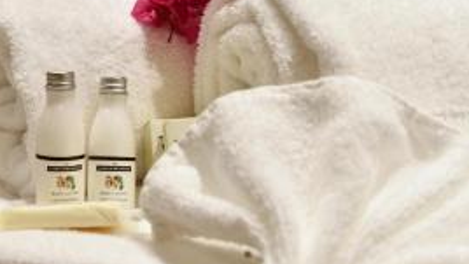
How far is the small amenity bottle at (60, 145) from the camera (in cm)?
54.7
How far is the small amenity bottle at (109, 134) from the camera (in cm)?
55.9
